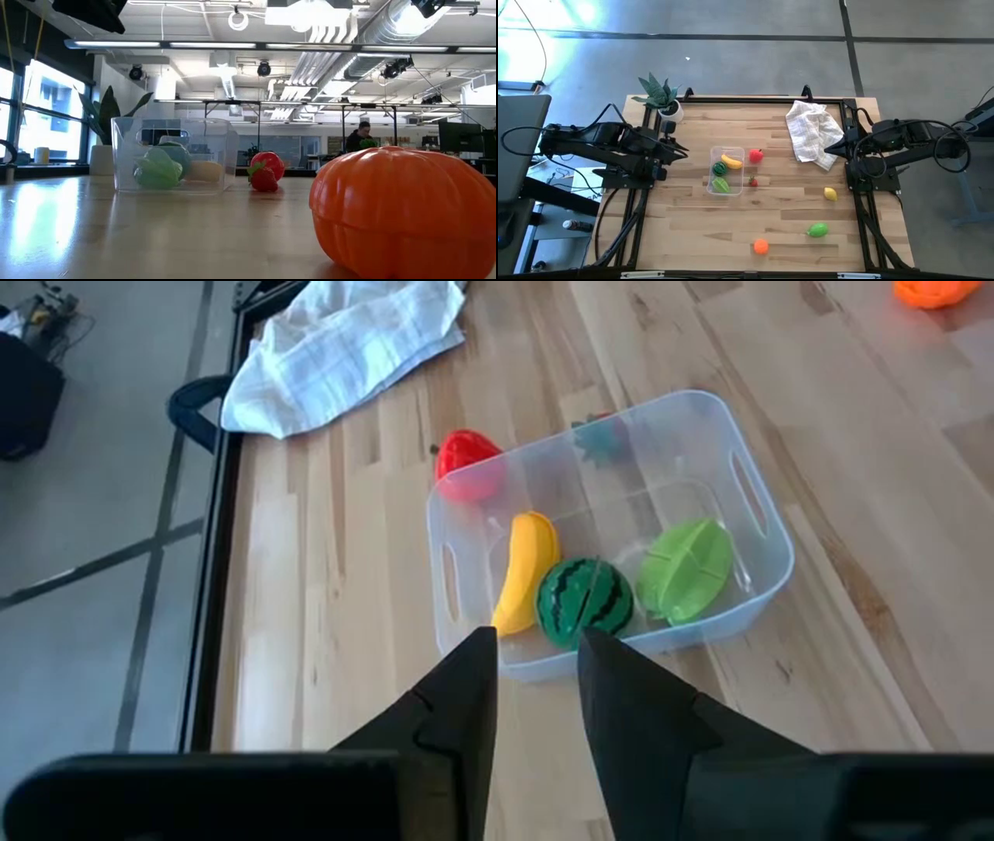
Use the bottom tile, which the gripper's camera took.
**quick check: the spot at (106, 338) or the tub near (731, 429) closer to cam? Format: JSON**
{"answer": "tub near (731, 429)"}

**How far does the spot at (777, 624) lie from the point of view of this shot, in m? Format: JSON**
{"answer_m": 0.312}

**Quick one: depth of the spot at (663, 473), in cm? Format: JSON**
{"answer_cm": 38.0}

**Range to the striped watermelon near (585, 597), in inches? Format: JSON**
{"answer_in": 12.3}

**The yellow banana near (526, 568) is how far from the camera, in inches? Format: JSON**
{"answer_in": 13.8}

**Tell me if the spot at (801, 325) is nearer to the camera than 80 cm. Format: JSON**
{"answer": true}

